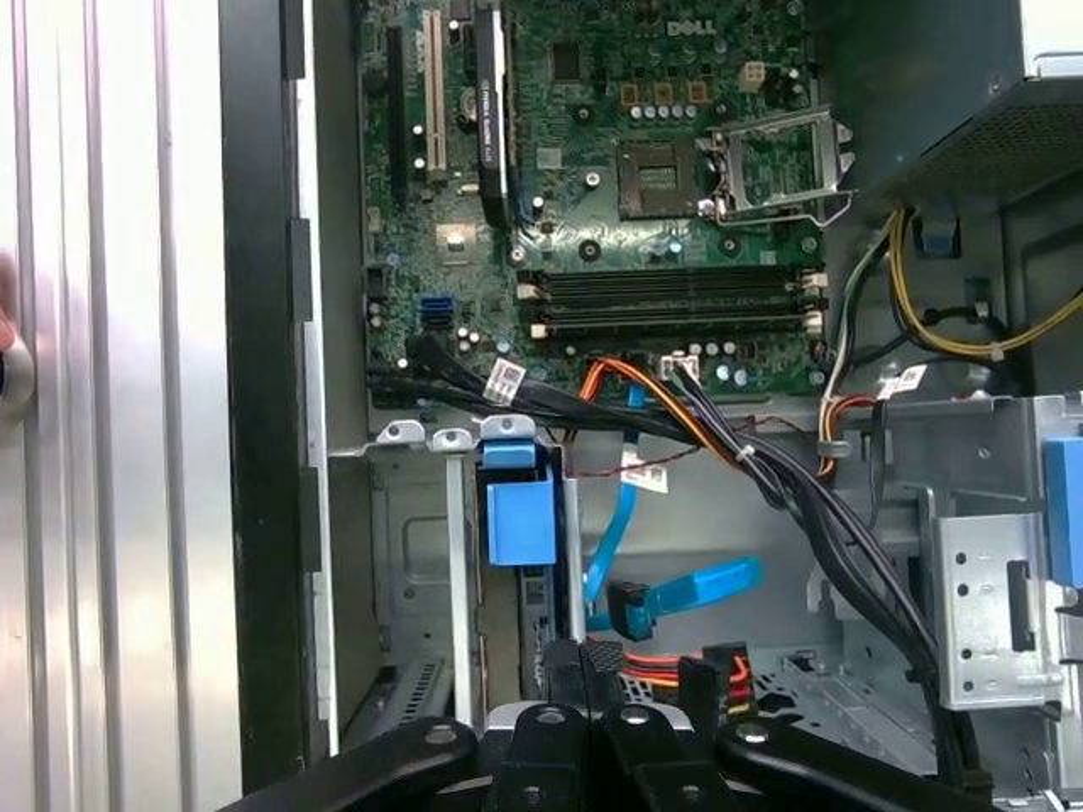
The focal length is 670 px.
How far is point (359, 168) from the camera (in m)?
0.36
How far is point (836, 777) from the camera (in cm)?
9.7
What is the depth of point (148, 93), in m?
0.38
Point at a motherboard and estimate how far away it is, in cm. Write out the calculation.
Position in the image: (643, 154)
Opposite edges: (364, 199), (823, 199)
Apparent size = 823 − 364 = 459 px
Actual size ≈ 23.8 cm
Distance = focal length × actual size / apparent size = 670 × 23.8 / 459 = 34.7 cm
